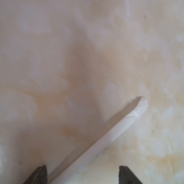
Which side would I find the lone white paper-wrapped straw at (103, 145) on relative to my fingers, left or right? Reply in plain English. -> Right!
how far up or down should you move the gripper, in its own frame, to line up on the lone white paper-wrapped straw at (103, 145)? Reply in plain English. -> Go 0.006 m up.
